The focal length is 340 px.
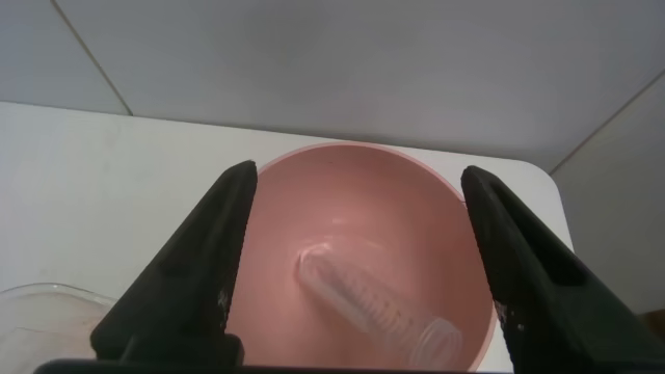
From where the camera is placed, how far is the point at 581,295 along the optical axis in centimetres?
7.1

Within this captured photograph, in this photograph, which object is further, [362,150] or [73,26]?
[73,26]

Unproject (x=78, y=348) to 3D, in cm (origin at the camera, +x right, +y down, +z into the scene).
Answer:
(-16.2, 10.1, 21.4)

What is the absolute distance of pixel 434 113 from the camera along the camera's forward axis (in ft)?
0.890

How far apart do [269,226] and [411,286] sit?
10.1 cm

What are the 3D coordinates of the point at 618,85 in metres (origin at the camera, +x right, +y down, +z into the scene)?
(0.197, -0.071, 0.227)

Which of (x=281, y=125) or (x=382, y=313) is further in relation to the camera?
(x=281, y=125)

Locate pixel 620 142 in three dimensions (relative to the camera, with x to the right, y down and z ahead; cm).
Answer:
(23.6, -3.9, 27.1)

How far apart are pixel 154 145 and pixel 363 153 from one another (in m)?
0.196

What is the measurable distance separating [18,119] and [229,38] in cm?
23.5

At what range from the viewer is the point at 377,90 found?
0.843ft

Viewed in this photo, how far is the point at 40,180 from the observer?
0.907 feet

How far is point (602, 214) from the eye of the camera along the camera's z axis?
1.206 feet

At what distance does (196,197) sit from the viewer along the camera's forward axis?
0.274m

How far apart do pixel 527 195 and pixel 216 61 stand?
0.274 m

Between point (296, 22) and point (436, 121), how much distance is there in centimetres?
13.6

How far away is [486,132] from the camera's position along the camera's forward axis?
0.282 m

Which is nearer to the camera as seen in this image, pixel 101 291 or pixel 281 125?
pixel 101 291

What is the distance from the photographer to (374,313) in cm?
22.2

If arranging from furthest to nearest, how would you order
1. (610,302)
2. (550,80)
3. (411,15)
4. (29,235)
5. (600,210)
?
(600,210) → (29,235) → (550,80) → (411,15) → (610,302)

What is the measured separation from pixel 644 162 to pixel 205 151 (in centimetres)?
38.1

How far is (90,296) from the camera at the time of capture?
23.1cm

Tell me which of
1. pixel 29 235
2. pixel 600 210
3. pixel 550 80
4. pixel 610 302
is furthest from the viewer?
pixel 600 210
